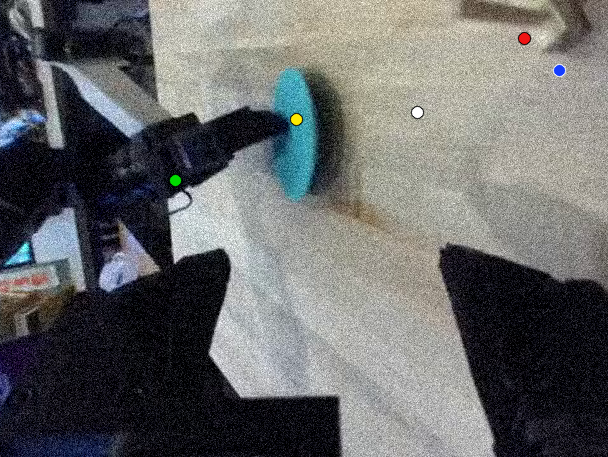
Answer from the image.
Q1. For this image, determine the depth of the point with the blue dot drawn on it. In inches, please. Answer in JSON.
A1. {"result_in": 8.4}

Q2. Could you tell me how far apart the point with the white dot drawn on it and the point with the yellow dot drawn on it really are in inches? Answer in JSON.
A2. {"result_in": 5.5}

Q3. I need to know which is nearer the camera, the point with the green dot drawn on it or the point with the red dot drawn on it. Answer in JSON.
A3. {"result": "point with the red dot drawn on it"}

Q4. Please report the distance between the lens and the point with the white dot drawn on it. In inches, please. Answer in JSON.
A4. {"result_in": 11.7}

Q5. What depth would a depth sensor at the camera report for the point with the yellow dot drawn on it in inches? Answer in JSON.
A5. {"result_in": 16.1}

